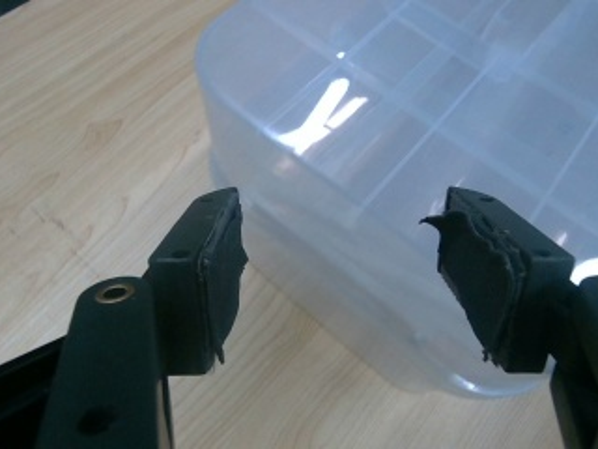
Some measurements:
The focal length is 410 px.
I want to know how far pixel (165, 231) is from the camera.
Approximately 313 millimetres
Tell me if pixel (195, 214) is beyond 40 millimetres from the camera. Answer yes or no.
Yes
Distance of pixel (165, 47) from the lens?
Approximately 391 millimetres
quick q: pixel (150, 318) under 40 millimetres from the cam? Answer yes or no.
No
